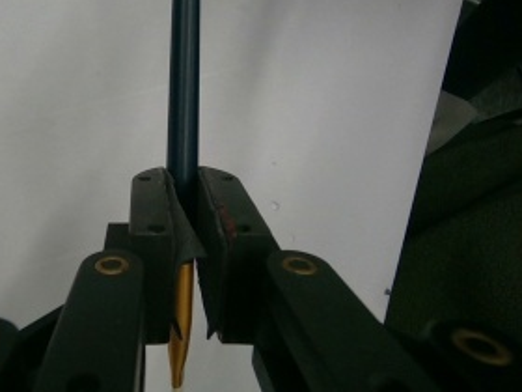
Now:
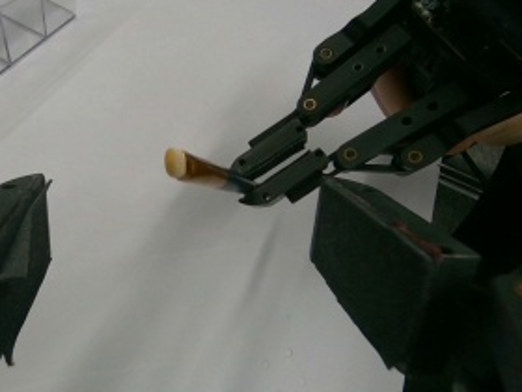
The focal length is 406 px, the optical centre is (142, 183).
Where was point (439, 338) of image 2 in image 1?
on the gripper
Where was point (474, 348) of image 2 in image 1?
on the gripper
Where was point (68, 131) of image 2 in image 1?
out of view
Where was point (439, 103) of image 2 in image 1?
moved
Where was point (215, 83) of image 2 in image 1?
out of view
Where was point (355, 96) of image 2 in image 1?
moved
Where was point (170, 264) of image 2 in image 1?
[118, 111]
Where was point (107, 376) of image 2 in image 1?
[48, 267]
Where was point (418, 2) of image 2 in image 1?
moved
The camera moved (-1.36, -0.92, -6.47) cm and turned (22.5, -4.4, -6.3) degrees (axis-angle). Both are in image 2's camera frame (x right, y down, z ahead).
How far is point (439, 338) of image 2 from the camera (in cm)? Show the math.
Same point in image 1: it moves with the camera, so can't triangulate
Depth ≈ 6.7 cm
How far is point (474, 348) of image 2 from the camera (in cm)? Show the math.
Same point in image 1: it moves with the camera, so can't triangulate
Depth ≈ 6.3 cm
